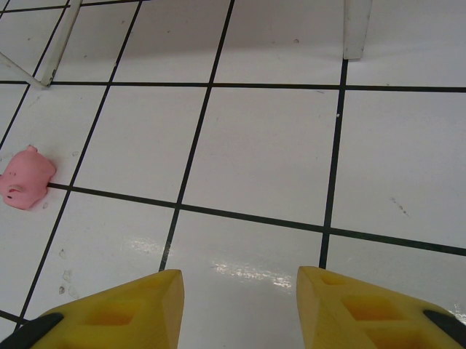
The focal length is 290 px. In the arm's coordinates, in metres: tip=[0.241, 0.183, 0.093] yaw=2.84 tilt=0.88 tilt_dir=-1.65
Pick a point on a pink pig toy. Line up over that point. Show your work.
Pink pig toy: pixel (28, 174)
Going straight down, the gripper lands at: (276, 287)
Error right in the picture ~ -0.181 m
Error up in the picture ~ 0.085 m
Picture right, in the arm's axes = (cos(yaw), sin(yaw)) = (cos(2.84), sin(2.84)) = (-0.955, 0.297)
Picture up, in the arm's axes = (-sin(yaw), cos(yaw)) = (-0.297, -0.955)
Move = error right * picture right + error up * picture up = -0.181 * (-0.955, 0.297) + 0.085 * (-0.297, -0.955) = (0.148, -0.135) m
Target = tip + move = (0.241, 0.183) + (0.148, -0.135) = (0.389, 0.048) m
Length of the move = sqrt(0.148**2 + (-0.135)**2) = 0.200 m
Lined up already (within 0.02 m)? 0.200 >= 0.02, so no
